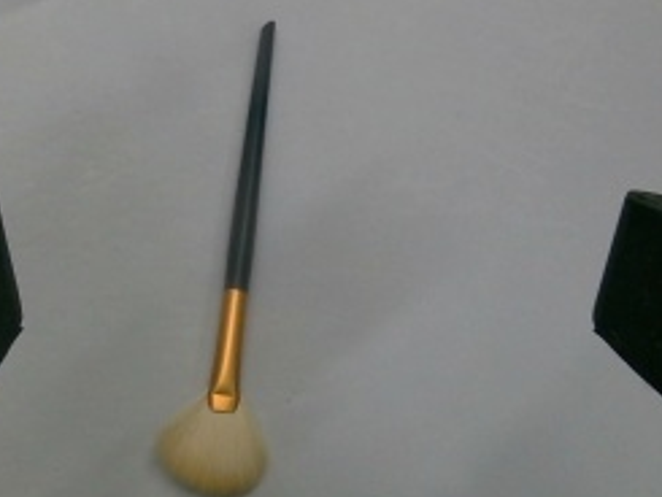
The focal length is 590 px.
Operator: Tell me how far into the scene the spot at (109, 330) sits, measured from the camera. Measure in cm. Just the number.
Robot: 16.5
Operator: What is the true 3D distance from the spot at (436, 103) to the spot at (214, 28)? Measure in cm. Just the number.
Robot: 8.8
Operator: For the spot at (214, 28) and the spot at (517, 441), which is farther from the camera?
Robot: spot at (214, 28)
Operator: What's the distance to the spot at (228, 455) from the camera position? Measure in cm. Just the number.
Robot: 15.6
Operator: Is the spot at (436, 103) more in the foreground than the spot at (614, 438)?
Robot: Nope
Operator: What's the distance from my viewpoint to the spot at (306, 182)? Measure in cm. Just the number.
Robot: 19.8
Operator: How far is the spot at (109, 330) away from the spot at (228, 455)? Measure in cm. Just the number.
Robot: 4.9
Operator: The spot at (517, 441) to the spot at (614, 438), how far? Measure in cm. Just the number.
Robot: 3.1
